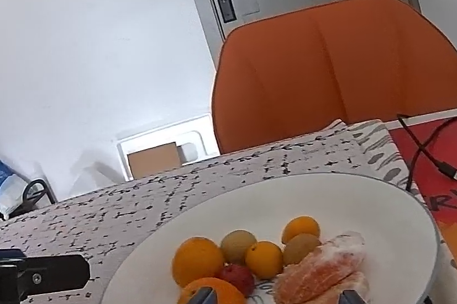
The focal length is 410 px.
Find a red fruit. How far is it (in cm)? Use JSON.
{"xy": [246, 276], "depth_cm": 25.1}
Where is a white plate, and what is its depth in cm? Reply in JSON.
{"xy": [397, 226], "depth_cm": 24.2}
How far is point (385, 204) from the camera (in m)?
0.260
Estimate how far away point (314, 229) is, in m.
0.275
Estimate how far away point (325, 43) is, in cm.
73.8
